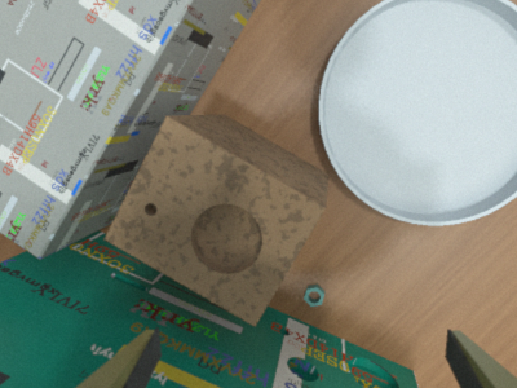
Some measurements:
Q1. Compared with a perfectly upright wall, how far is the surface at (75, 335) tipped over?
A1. Approximately 0°.

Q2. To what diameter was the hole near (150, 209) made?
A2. Approximately 0.4 cm.

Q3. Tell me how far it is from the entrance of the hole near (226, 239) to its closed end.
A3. Approximately 0.6 cm.

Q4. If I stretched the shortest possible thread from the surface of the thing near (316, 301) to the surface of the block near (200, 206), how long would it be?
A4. Approximately 2.1 cm.

